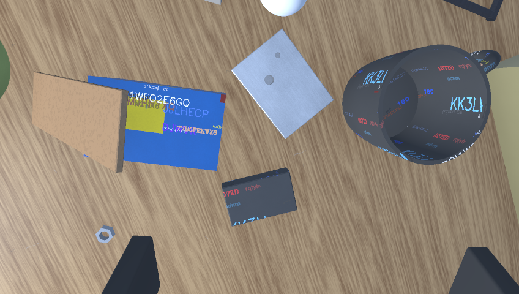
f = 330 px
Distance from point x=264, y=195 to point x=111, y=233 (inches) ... 5.5 inches
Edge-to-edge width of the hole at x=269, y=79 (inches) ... 0.3 inches
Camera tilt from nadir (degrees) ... 12°
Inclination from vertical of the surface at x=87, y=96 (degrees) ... 42°
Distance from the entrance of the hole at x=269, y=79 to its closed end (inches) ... 0.3 inches
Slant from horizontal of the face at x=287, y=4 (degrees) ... 49°
